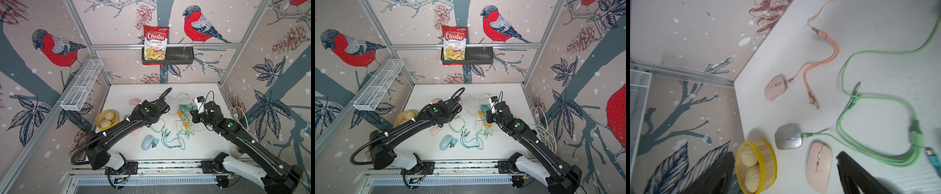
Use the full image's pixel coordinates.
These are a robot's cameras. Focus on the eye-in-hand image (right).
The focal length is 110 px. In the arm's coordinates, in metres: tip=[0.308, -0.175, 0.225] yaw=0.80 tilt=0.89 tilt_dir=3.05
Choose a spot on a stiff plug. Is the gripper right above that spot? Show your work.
Stiff plug: at (806, 135)
Going straight down, the gripper lands at: (840, 130)
Error right in the image ≈ -0.089 m
Error up in the image ≈ -0.018 m
Image right, in the arm's axes = (cos(yaw), sin(yaw)) = (cos(0.80), sin(0.80)) = (0.697, 0.717)
Image up, in the arm's axes = (-sin(yaw), cos(yaw)) = (-0.717, 0.697)
Move = error right * image right + error up * image up = -0.089 * (0.697, 0.717) + (-0.018) * (-0.717, 0.697) = (-0.049, -0.076) m
Goal = tip + move = (0.308, -0.175) + (-0.049, -0.076) = (0.259, -0.251) m
Distance to move = sqrt((-0.049)^2 + (-0.076)^2) = 0.090 m
Lined up (within 0.02 m)? 0.090 >= 0.02, so no
